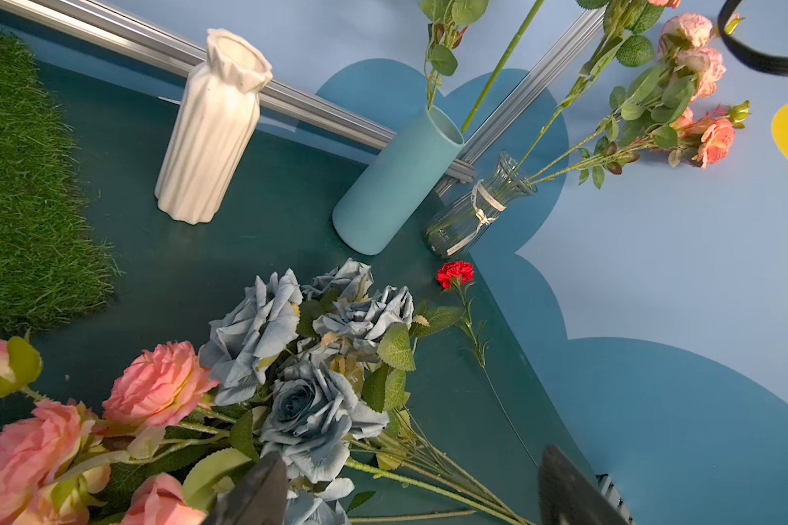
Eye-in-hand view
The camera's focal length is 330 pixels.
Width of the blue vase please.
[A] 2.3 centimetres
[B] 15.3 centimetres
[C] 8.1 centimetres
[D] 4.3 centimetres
C

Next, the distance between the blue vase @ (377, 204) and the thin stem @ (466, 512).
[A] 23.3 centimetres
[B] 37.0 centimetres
B

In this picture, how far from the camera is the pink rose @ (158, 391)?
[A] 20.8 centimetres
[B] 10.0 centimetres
A

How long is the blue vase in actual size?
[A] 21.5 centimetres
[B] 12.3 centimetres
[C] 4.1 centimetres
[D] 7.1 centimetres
A

